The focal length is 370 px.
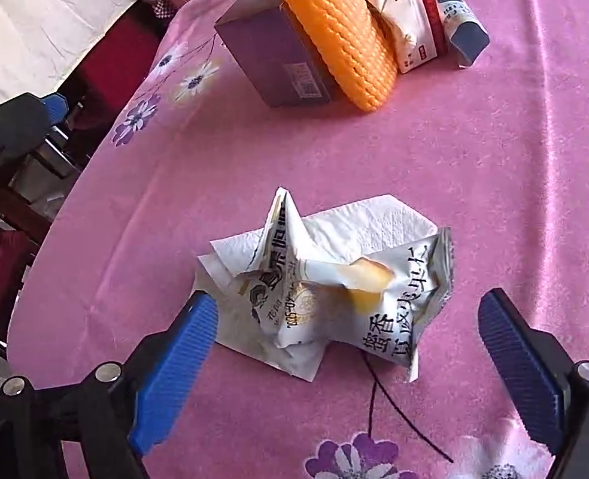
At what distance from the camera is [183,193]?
0.825ft

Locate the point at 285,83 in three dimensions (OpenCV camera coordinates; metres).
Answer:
(-0.007, -0.100, 0.224)

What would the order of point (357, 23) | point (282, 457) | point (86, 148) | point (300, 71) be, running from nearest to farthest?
point (282, 457) < point (357, 23) < point (300, 71) < point (86, 148)

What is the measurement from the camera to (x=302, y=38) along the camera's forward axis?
185 mm

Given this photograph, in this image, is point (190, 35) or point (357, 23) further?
point (190, 35)

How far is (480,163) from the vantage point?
0.515ft

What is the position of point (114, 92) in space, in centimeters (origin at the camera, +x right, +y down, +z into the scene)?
(-63.7, -48.1, 109.1)

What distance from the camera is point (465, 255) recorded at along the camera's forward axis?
0.142 metres

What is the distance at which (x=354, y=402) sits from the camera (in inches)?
5.39

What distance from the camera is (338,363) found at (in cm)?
14.8

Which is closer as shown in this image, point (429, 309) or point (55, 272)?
point (429, 309)

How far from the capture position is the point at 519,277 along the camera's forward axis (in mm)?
127

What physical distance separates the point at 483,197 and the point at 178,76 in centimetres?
34.6

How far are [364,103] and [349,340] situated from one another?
136mm

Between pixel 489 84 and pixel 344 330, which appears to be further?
pixel 489 84

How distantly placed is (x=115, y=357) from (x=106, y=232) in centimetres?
11.5

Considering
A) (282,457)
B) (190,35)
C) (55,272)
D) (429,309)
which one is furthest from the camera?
(190,35)

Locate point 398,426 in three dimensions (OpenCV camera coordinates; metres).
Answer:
(0.037, 0.073, 0.124)

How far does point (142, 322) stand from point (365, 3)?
0.749 ft

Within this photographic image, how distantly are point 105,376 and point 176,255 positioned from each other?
0.154 m

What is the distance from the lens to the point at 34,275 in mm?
323

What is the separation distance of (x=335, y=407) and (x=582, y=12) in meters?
0.291

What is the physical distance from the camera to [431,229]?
0.150 m
